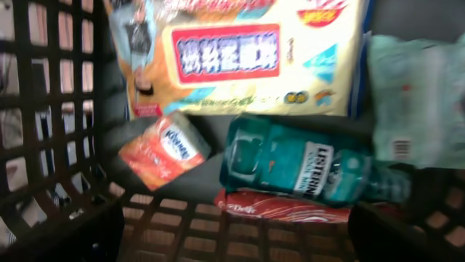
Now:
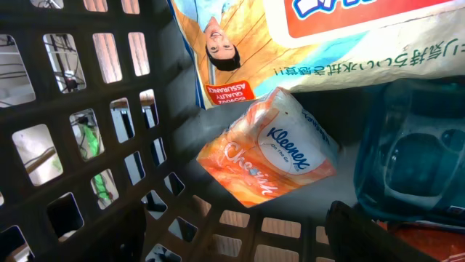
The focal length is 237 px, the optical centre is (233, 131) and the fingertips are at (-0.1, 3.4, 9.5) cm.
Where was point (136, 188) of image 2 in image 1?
[69, 167]
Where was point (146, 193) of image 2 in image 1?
[76, 173]
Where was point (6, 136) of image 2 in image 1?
out of view
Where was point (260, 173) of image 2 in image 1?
[161, 161]
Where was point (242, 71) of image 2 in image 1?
[155, 98]
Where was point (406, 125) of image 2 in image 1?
[237, 134]
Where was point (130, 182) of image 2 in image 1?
[67, 161]
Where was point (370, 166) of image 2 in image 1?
[225, 159]
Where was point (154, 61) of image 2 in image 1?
[97, 83]
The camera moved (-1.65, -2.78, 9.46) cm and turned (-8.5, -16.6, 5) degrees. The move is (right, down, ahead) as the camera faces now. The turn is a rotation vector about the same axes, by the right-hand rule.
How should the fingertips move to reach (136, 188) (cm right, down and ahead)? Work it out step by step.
Match in image 1: (69, 167)
Lens distortion: small
Corrected for the turn = (69, 167) rotated by (8.5, 16.6, -5) degrees = (159, 138)
Parallax in y = 138 - 188 = -50 px
Pixels from centre = 138 - 131 = 7 px
Depth = (focal length · move down - pixels from centre · move ahead) / parallax = (237 · (-2.78) - 7 · 9.46) / (-50) = (-658.86 - 66.22) / (-50) = -725.08 / (-50) = 14.5 cm
Right of the camera = (x - centre x) · depth / focal length = (136 - 233) · 14.5 / 237 = -5.9 cm
Down from the camera = (y - centre y) · depth / focal length = (188 - 131) · 14.5 / 237 = 3.5 cm
Offset = (right, down, depth) - fingertips = (-5.9, 3.5, 14.5) - (-0.1, 3.4, 9.5) = (-5.8, 0.1, 5.0) cm
Between the fingers? no
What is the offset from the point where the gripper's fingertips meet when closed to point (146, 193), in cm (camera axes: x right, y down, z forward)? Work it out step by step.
Match in image 1: (76, 173)
Lens distortion: small
Corrected for the turn = (76, 173) rotated by (8.5, 16.6, -5) degrees = (165, 143)
Parallax in y = 143 - 193 = -50 px
Pixels from centre = 143 - 131 = 12 px
Depth = (focal length · move down - pixels from centre · move ahead) / parallax = (237 · (-2.78) - 12 · 9.46) / (-50) = (-658.86 - 113.52) / (-50) = -772.38 / (-50) = 15.4 cm
Right of the camera = (x - centre x) · depth / focal length = (146 - 233) · 15.4 / 237 = -5.7 cm
Down from the camera = (y - centre y) · depth / focal length = (193 - 131) · 15.4 / 237 = 4.0 cm
Offset = (right, down, depth) - fingertips = (-5.7, 4.0, 15.4) - (-0.1, 3.4, 9.5) = (-5.6, 0.6, 5.9) cm
Between the fingers? no
